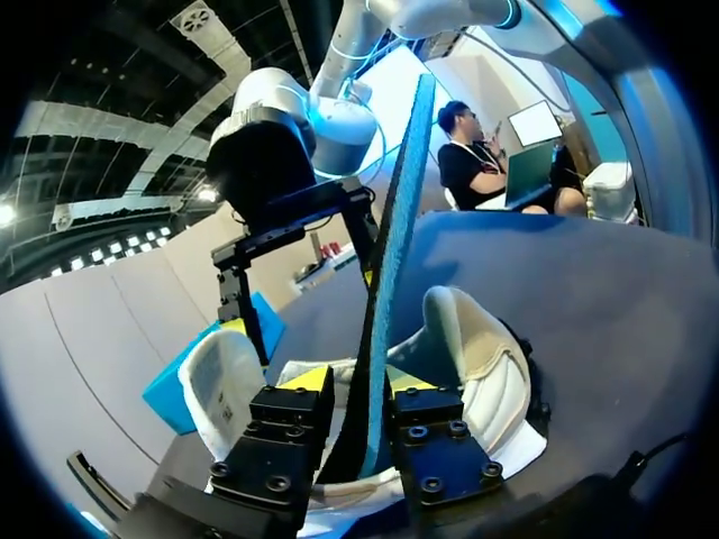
Prompt: which of the spot at pixel (302, 253) and the spot at pixel (202, 419) does the camera see from farther away
Response: spot at pixel (302, 253)

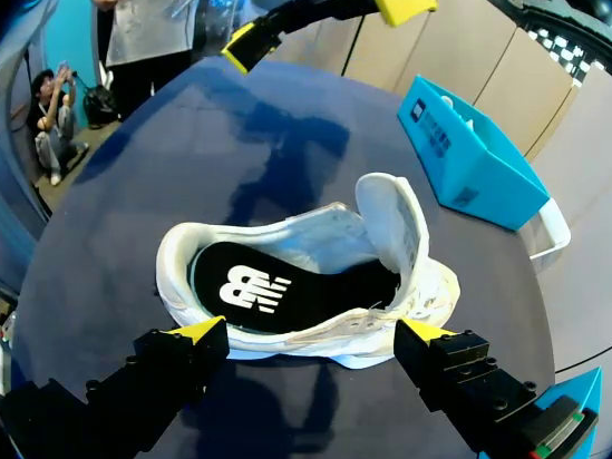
Prompt: which of the spot at pixel (492, 376) and the black insole at (273, 286) does the camera see from farther away
Response: black insole at (273, 286)

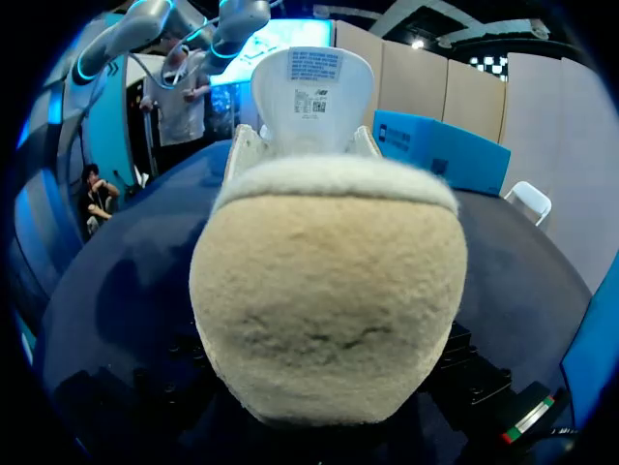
Prompt: which of the white tongue at (311, 87) and the spot at pixel (487, 256) does the camera see from farther away
Response: spot at pixel (487, 256)

